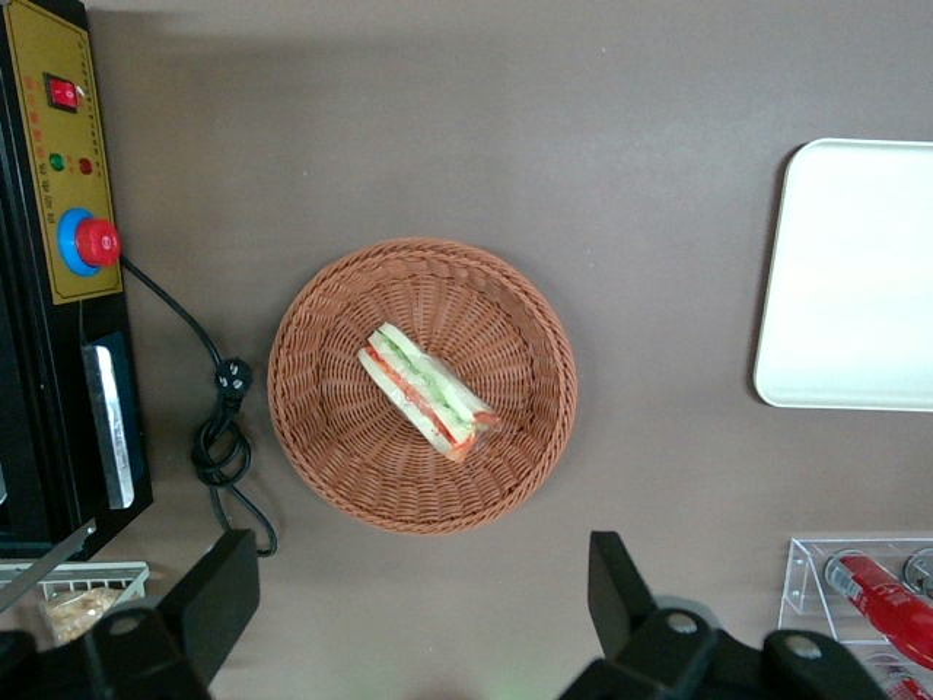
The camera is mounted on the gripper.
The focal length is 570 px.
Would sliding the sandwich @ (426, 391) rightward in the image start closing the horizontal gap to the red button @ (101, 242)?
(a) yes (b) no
(b)

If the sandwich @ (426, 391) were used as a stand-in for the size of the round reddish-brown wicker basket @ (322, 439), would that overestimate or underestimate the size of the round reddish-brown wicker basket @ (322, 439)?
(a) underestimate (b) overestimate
(a)

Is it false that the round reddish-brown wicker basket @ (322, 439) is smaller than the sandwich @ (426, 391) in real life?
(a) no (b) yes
(b)

